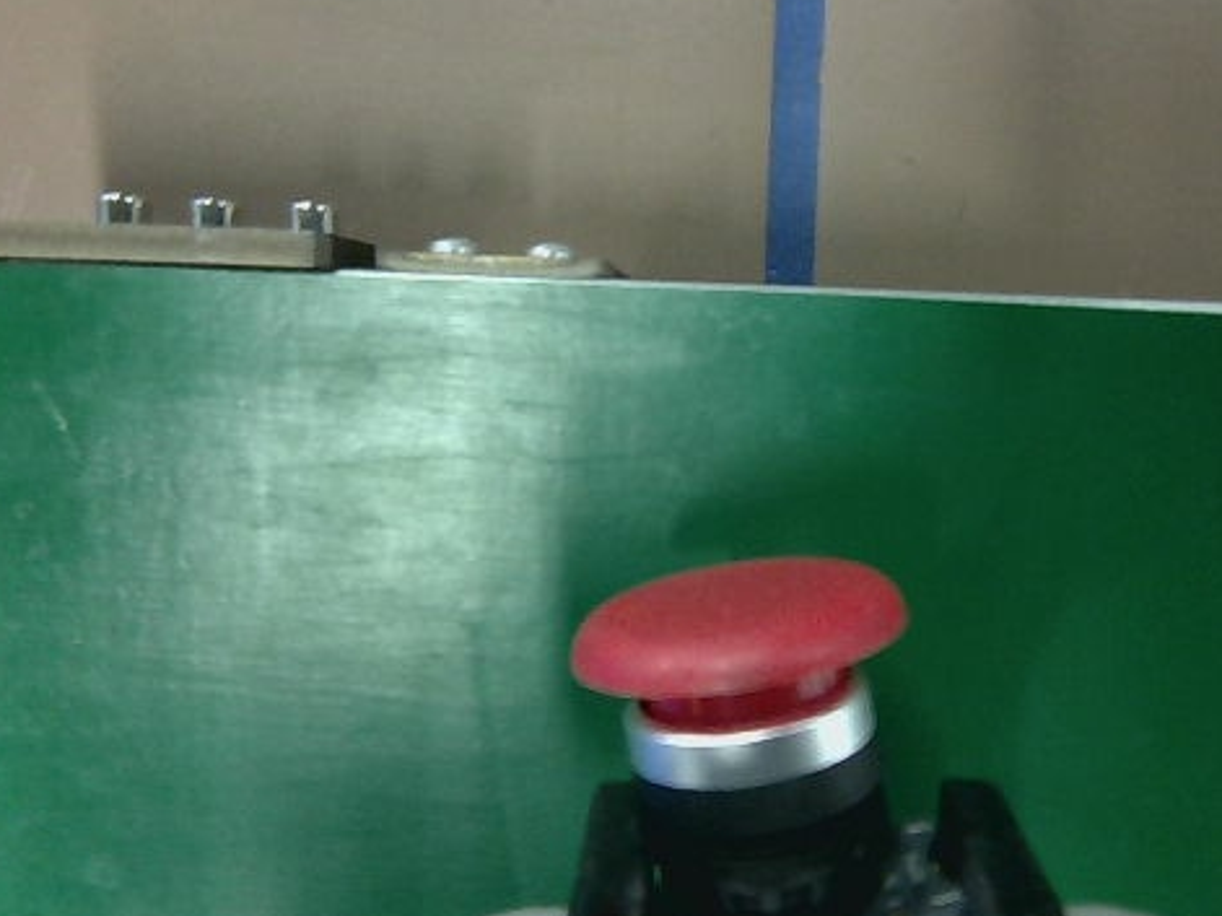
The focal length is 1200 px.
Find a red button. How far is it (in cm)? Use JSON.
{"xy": [732, 634], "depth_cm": 13.5}
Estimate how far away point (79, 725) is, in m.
0.184
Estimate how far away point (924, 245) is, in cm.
24.4
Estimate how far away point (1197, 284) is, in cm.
24.6
